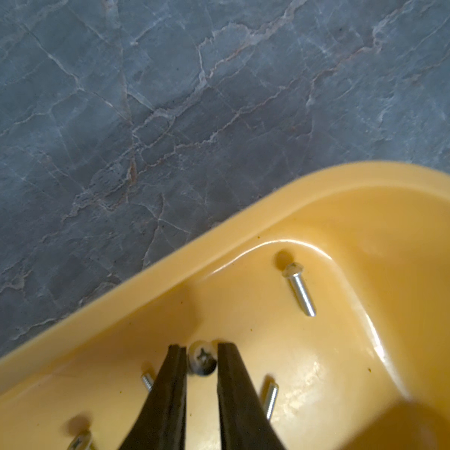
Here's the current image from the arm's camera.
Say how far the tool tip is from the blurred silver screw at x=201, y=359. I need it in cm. Looks like 1.7 cm.
